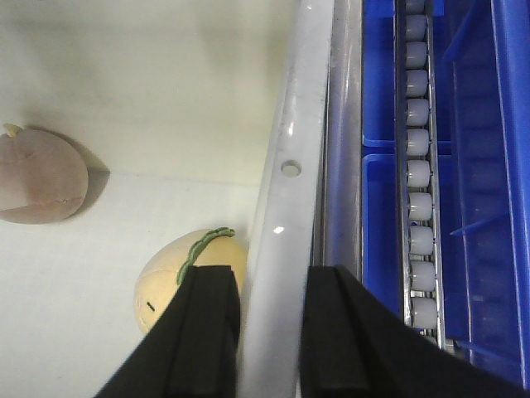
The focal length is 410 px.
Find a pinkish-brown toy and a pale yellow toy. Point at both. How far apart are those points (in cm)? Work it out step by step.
Pinkish-brown toy: at (37, 177), depth ≈ 32.6 cm
Pale yellow toy: at (175, 274), depth ≈ 26.2 cm
Offset across the image ≈ 13.7 cm
Depth offset = 32.6 - 26.2 = 6.4 cm
Straight-line distance = sqrt(offset across the image^2 + depth offset^2) = sqrt(13.7^2 + 6.4^2) = 15.1 cm
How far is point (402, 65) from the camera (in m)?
0.472
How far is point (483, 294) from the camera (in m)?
0.307
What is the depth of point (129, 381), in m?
0.069
